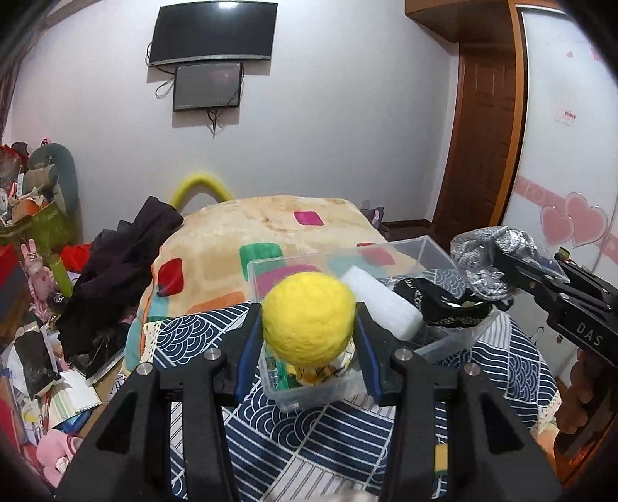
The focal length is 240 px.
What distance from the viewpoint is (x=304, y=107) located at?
133.8 cm

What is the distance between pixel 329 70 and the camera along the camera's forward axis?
1.248 meters

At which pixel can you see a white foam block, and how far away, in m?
(382,304), 0.187 m

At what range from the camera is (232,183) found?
4.679 ft

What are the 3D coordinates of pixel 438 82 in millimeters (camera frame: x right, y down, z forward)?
(1175, -1525, 1532)

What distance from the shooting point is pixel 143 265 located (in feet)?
1.841

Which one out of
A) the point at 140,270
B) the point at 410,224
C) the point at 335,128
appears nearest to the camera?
the point at 140,270

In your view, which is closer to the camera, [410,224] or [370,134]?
[370,134]

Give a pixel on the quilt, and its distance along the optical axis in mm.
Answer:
[270, 220], 735 mm

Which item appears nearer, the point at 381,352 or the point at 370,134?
the point at 381,352

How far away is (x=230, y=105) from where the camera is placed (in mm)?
1113

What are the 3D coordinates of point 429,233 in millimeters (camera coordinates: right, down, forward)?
(1206, -162, 2180)

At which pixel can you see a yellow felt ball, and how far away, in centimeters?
(308, 317), 10.2 centimeters

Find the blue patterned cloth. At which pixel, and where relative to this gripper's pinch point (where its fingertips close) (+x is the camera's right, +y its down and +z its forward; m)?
[309,436], offset (0.000, 0.142, 0.043)

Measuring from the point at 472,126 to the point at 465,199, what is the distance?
0.679 m

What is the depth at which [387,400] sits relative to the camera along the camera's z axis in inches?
2.54

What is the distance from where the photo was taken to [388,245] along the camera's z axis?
30.9cm

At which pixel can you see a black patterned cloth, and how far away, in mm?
(440, 304), 198 mm

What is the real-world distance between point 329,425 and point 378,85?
191.4 centimetres

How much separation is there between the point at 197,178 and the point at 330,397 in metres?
1.432

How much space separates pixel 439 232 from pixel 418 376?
2.467 m

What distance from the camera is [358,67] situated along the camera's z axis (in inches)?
50.79

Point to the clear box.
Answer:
[450, 340]
